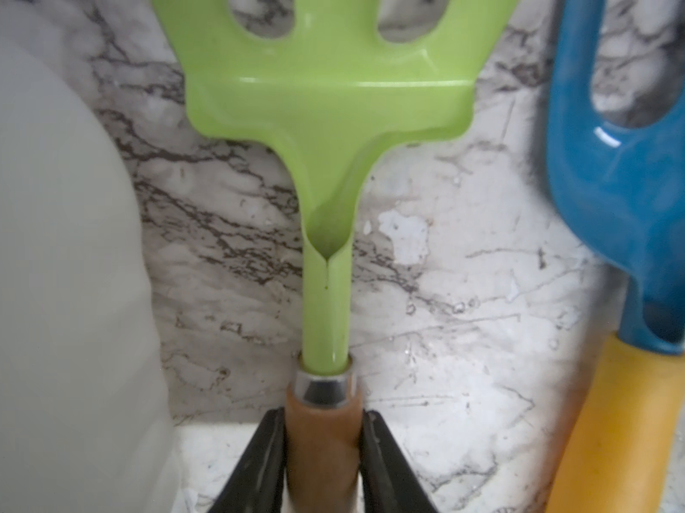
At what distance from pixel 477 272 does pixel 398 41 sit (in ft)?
0.207

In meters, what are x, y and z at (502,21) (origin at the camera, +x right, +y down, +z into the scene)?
(0.035, -0.049, 0.068)

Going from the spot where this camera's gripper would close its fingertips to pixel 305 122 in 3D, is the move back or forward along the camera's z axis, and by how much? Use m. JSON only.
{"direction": "back", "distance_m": 0.023}

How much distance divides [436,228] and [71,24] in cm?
10.5

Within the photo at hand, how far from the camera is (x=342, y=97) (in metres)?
0.070

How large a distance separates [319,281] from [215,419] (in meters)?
0.065

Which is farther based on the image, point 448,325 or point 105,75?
point 448,325

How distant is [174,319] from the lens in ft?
0.282

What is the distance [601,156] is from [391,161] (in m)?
0.055

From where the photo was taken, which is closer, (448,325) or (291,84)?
(291,84)

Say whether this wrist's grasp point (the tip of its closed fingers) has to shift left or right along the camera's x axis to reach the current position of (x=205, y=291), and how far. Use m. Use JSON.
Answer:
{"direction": "left", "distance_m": 0.034}

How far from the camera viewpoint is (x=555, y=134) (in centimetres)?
8.0

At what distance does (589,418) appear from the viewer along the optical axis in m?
0.098

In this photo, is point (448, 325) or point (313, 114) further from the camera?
point (448, 325)

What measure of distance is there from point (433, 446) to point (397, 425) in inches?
0.64

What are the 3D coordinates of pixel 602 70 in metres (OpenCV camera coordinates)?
(0.066, -0.045, 0.080)

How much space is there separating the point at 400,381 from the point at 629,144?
0.290 ft

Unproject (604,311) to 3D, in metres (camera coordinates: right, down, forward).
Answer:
(0.083, 0.016, 0.098)

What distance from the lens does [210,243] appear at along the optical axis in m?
0.082

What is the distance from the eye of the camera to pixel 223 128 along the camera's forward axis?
0.227 feet

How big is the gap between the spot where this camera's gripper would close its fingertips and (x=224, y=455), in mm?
39

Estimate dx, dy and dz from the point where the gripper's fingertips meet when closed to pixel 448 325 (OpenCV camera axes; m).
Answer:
(0.041, -0.031, 0.001)

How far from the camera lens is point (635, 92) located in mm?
82

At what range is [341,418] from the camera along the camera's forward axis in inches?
3.03

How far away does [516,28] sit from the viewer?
75 millimetres
